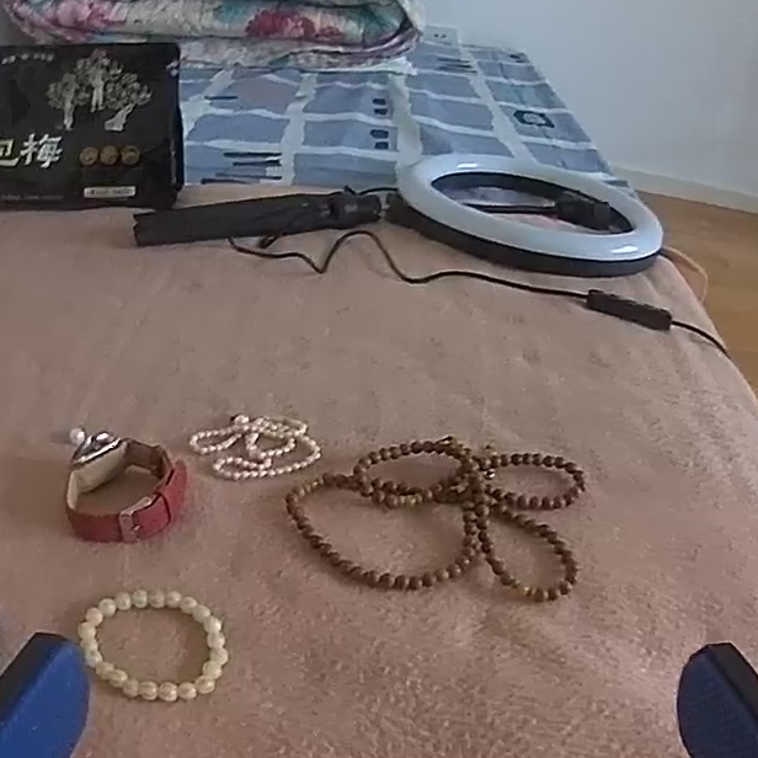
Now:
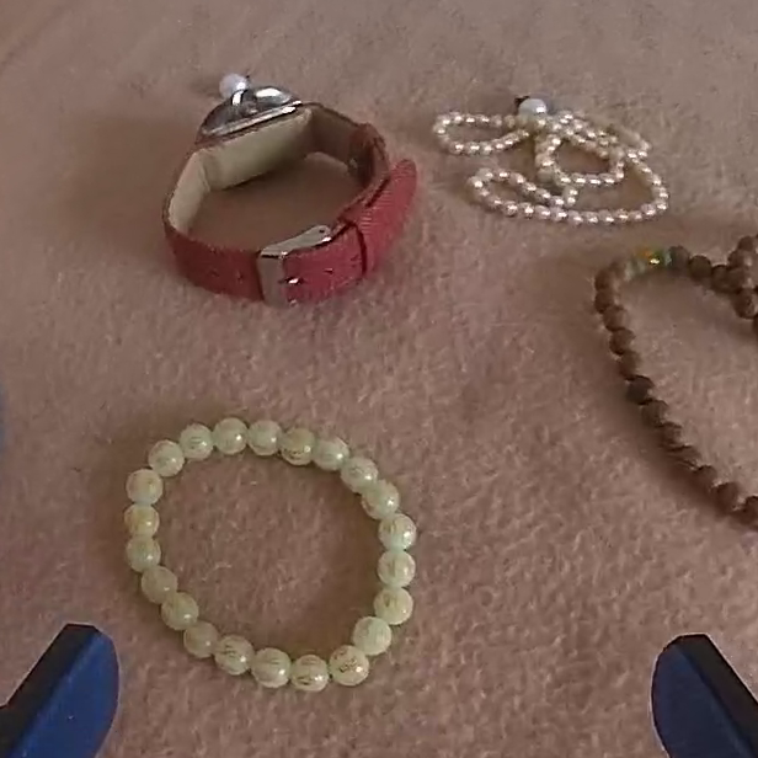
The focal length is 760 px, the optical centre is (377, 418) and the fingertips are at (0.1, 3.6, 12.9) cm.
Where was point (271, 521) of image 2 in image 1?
[151, 634]
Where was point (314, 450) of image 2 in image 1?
[165, 598]
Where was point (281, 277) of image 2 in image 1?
[131, 526]
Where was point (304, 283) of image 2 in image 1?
[143, 528]
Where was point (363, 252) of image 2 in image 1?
[168, 508]
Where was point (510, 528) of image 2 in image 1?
[265, 615]
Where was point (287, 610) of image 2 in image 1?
[168, 670]
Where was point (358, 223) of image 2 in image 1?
[163, 493]
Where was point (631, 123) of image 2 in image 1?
[296, 415]
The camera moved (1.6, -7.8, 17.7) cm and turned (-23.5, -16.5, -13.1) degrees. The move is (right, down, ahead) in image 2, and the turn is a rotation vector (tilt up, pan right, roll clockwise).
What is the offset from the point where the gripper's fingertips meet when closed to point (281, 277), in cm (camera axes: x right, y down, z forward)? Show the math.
Match in image 1: (131, 526)
Lens distortion: small
Corrected for the turn = (131, 526) rotated by (23.5, 16.5, 13.1) degrees = (373, 178)
Parallax in y = 178 - 277 = -99 px
Pixels from centre = 178 - 418 = -240 px
Depth = (focal length · move down - pixels from centre · move ahead) / parallax = (760 · (-7.8) - (-240) · 17.7) / (-99) = (-5928 - (-4248)) / (-99) = -1680 / (-99) = 17.0 cm
Right of the camera = (x - centre x) · depth / focal length = (281 - 377) · 17.0 / 760 = -2.1 cm
Down from the camera = (y - centre y) · depth / focal length = (277 - 418) · 17.0 / 760 = -3.2 cm
From the fingertips = (right, down, depth) - fingertips = (-2.1, -3.2, 17.0) - (0.1, 3.6, 12.9) = (-2.2, -6.8, 4.1) cm
Would closing now pinch that exact spot? no
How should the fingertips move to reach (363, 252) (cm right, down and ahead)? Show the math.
Match in image 1: (168, 508)
Lens distortion: small
Corrected for the turn = (168, 508) rotated by (23.5, 16.5, 13.1) degrees = (410, 167)
Parallax in y = 167 - 252 = -85 px
Pixels from centre = 167 - 418 = -251 px
Depth = (focal length · move down - pixels from centre · move ahead) / parallax = (760 · (-7.8) - (-251) · 17.7) / (-85) = (-5928 - (-4442.7)) / (-85) = -1485.3 / (-85) = 17.5 cm
Right of the camera = (x - centre x) · depth / focal length = (363 - 377) · 17.5 / 760 = -0.3 cm
Down from the camera = (y - centre y) · depth / focal length = (252 - 418) · 17.5 / 760 = -3.8 cm
From the fingertips = (right, down, depth) - fingertips = (-0.3, -3.8, 17.5) - (0.1, 3.6, 12.9) = (-0.4, -7.4, 4.6) cm
Would closing now pinch that exact spot? no
